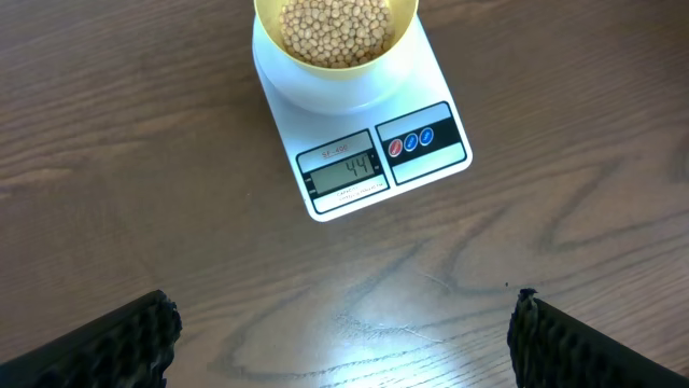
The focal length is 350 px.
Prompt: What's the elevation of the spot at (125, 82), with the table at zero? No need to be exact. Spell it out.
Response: Zero inches

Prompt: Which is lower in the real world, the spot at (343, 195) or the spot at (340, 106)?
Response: The spot at (343, 195)

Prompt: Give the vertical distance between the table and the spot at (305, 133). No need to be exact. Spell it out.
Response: One inch

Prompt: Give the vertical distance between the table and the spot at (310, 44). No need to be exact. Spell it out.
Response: Two inches

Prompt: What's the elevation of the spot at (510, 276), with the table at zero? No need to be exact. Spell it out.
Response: Zero inches

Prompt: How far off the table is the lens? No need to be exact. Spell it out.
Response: Twelve inches

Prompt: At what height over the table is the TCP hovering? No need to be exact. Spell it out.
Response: Nine inches

